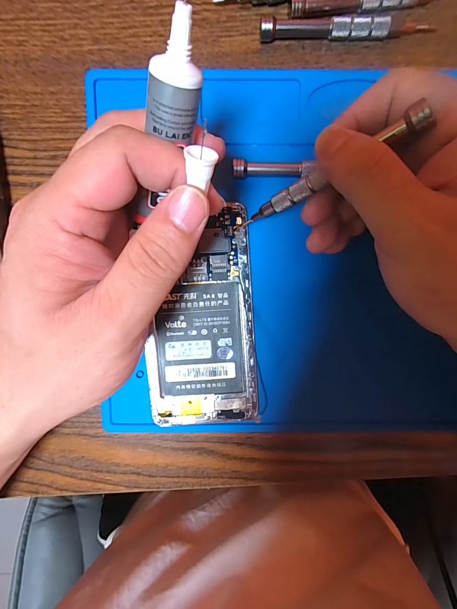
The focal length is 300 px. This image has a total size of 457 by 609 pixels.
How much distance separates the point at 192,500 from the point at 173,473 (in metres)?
0.120

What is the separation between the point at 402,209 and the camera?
0.114 metres

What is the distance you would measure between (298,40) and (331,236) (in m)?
0.124

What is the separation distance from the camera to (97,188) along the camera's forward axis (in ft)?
0.344

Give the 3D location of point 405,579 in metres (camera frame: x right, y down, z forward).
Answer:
(0.150, 0.233, 0.257)

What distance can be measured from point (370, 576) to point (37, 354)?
32.1cm

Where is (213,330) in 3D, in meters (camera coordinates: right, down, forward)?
(-0.010, 0.017, 0.197)

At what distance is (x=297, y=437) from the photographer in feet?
0.706

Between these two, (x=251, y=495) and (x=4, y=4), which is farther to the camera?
(x=251, y=495)

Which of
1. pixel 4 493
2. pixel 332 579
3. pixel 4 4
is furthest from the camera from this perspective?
pixel 332 579

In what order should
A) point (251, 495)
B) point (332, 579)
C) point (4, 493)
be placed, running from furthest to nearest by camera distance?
point (251, 495) → point (332, 579) → point (4, 493)

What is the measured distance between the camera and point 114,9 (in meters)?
0.180

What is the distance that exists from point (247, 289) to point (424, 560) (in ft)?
1.764

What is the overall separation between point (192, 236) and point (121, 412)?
0.483ft

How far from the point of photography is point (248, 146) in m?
0.187

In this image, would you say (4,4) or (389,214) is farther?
(4,4)

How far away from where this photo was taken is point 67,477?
0.706 feet

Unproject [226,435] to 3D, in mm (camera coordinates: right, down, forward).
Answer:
(-1, 91, 212)

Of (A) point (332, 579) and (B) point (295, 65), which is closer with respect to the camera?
(B) point (295, 65)

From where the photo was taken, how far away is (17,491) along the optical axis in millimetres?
216

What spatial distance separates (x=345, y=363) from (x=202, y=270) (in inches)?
4.52

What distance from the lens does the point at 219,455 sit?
21.4 centimetres

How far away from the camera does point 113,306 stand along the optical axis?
4.37 inches
